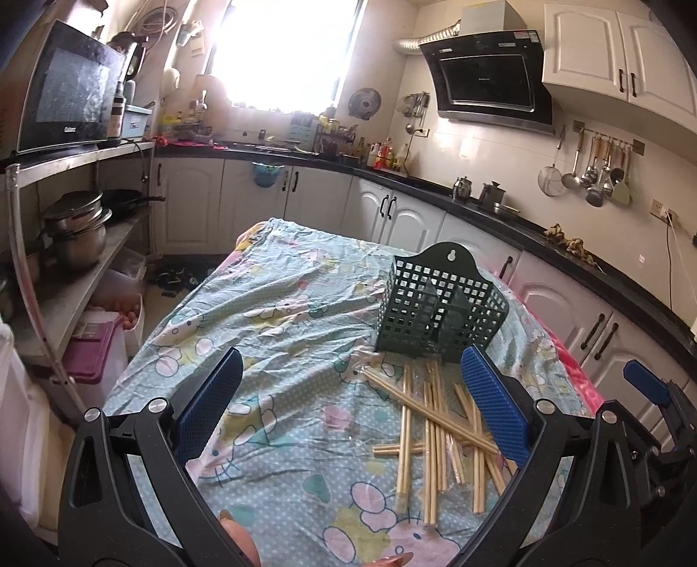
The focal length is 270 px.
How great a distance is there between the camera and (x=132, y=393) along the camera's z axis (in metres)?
0.196

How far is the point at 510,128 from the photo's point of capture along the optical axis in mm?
1206

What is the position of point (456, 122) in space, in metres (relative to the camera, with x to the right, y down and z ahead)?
(0.768, -1.097, 1.561)

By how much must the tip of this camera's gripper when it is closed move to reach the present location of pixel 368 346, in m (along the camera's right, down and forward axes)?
(0.030, 0.064, 0.252)

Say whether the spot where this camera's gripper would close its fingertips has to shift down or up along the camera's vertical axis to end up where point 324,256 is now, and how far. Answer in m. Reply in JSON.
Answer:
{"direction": "up", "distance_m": 0.087}

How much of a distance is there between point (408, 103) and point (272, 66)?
3.869 ft

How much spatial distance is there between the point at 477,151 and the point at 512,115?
38.1 cm

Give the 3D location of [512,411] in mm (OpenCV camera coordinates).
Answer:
(52, 43, 66)

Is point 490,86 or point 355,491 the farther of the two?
point 490,86

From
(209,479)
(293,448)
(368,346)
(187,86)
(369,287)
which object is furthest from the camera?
(187,86)

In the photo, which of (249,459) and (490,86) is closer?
(249,459)

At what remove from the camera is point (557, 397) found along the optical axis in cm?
32.7

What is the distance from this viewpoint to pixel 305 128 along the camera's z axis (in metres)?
1.880

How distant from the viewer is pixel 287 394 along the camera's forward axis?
26.5 cm

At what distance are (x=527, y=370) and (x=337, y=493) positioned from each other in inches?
15.68

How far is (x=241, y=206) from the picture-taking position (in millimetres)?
1452

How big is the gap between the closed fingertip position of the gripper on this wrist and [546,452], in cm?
10.1

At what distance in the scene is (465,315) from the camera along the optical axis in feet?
1.118

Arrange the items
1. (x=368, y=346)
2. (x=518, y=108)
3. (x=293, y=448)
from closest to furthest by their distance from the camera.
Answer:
(x=293, y=448) → (x=368, y=346) → (x=518, y=108)

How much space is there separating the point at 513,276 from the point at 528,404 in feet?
2.969

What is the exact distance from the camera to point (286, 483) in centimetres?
17.6

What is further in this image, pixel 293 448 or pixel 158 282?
pixel 158 282

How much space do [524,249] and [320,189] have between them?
1251 mm

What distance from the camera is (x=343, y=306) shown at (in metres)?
0.454

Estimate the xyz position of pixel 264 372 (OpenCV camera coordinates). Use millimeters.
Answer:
(-96, 108, 284)

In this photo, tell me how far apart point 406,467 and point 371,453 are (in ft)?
0.126

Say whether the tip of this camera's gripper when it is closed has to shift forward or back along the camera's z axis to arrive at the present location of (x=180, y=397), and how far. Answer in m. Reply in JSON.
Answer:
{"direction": "back", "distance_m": 0.061}
